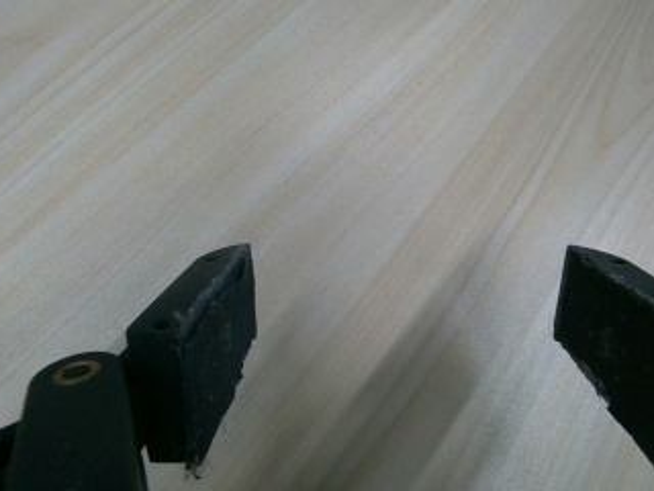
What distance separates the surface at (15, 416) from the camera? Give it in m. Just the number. 0.116
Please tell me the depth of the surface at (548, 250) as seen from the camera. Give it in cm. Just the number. 13.9
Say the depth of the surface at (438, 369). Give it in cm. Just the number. 12.5
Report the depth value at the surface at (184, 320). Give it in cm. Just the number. 6.8
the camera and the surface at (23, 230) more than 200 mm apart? no
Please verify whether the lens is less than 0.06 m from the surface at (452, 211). no
